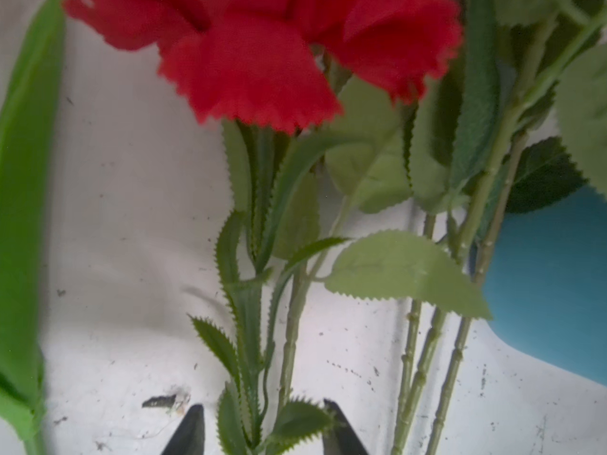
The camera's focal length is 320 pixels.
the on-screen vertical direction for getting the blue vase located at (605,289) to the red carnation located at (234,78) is up
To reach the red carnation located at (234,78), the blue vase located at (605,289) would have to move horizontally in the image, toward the left.
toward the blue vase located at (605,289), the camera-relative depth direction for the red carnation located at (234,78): farther
